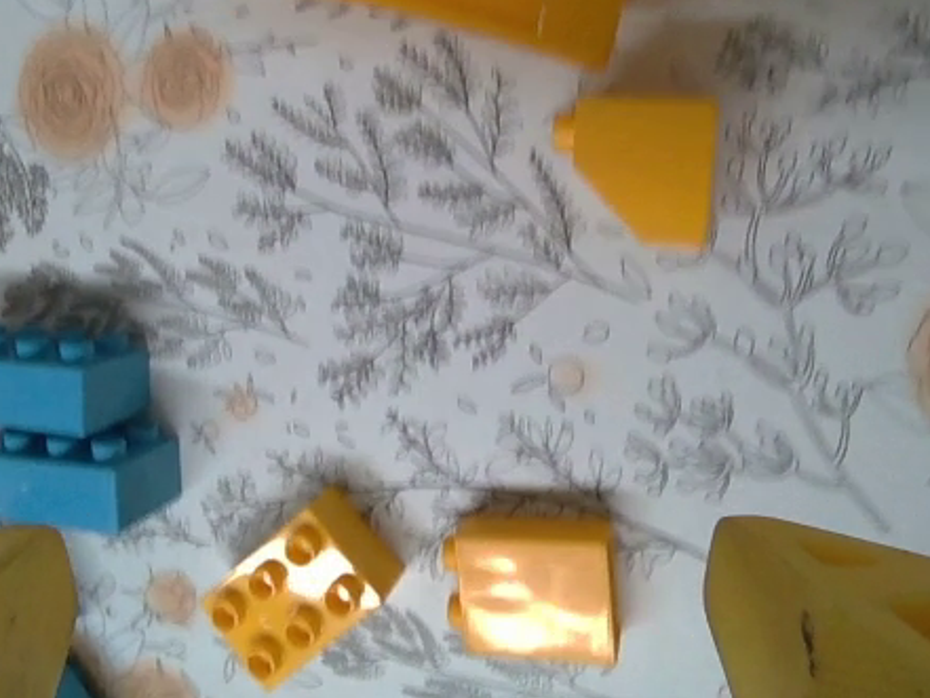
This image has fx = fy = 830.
From the camera's view, which side of the small blue brick located at <70, 384> faces away from the small orange lego located at <534, 595>, left or right, so a sideways reach there won't hit the small orange lego located at <534, 595>? Answer: left
With y growing downward, would a filter keeping objects whose y is greater than the y of the small blue brick located at <70, 384> keep the small orange lego located at <534, 595>? Answer: yes
If the small blue brick located at <70, 384> and the small orange lego located at <534, 595> got mixed up and traded places, where would the small orange lego located at <534, 595> sit relative to the small blue brick located at <70, 384> afterward, right or left? Answer: left
